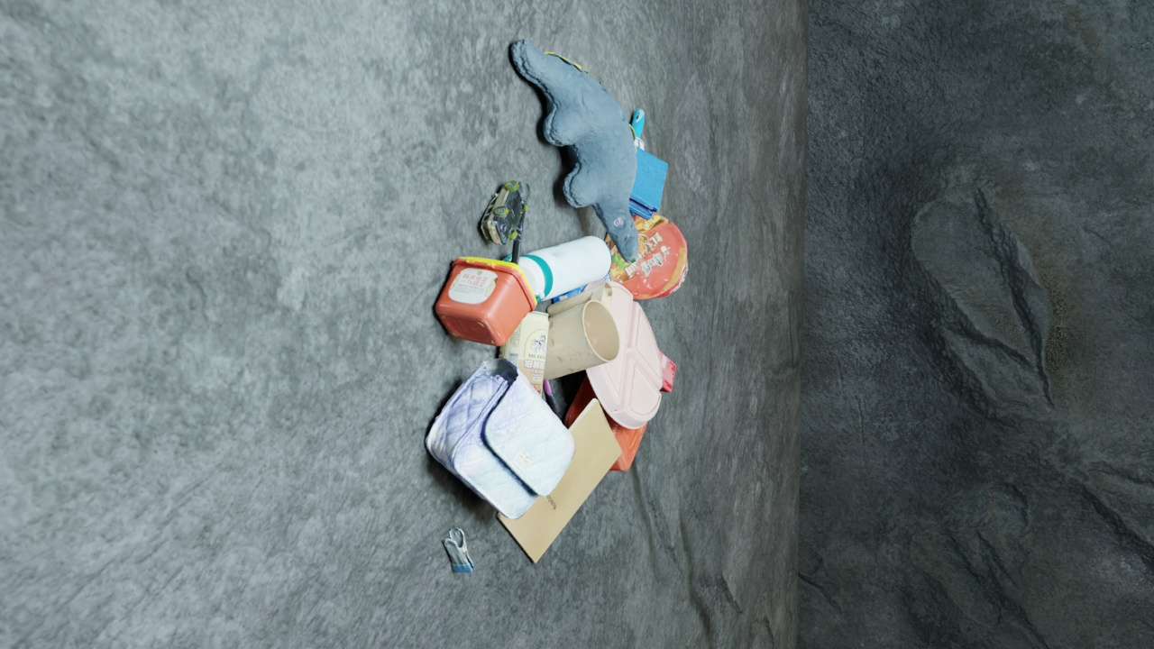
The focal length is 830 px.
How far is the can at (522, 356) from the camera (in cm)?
103.6
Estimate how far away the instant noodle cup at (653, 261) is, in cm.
134.7
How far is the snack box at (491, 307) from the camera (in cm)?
91.6
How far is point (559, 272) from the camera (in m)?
1.066
